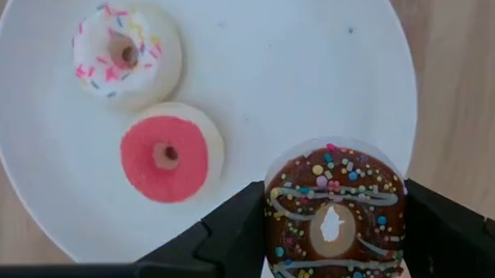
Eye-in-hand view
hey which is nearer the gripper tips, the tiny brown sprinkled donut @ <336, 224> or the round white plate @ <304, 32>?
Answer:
The tiny brown sprinkled donut.
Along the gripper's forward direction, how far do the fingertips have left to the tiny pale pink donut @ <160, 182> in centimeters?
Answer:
Approx. 4.5 centimeters.
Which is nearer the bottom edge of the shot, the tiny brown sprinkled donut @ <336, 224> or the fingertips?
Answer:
The tiny brown sprinkled donut @ <336, 224>.
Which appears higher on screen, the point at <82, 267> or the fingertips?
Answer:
The fingertips.
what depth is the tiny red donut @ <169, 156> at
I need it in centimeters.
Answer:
Approx. 16.4 centimeters.
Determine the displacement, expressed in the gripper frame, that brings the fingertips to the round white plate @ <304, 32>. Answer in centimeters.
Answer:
0.6 centimeters to the left, 4.3 centimeters up and 7.2 centimeters forward.
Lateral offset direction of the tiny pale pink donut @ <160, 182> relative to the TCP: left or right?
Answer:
Left.
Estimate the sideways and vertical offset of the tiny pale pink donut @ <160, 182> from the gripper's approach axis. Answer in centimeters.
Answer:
7.5 centimeters to the left and 2.3 centimeters down.
